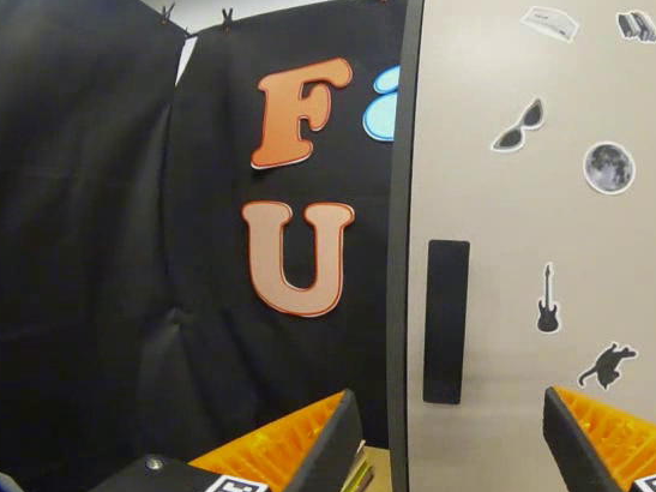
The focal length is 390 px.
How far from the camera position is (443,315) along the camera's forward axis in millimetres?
282

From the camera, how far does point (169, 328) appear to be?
3.694 feet

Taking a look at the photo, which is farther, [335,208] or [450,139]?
[335,208]

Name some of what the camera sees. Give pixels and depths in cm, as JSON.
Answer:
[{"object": "shoe cabinet", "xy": [587, 265], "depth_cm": 25.4}]

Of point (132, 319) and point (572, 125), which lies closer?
point (572, 125)

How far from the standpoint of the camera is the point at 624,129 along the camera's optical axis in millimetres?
237

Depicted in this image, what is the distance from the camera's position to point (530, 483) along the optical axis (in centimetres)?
27.5

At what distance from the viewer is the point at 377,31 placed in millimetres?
898

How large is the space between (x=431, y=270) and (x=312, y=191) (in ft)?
2.316

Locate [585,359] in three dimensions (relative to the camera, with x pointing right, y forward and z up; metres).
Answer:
(0.200, 0.255, -0.111)

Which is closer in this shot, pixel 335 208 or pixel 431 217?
pixel 431 217

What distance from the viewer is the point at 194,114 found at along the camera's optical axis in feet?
3.668

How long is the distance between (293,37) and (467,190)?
98.0 centimetres

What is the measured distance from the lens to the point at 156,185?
1150mm

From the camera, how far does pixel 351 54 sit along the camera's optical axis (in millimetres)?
920

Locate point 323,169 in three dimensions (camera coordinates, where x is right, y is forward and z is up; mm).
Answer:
(-17, 946, 210)

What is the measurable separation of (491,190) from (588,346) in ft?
0.551

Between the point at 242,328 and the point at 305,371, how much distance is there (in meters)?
0.221
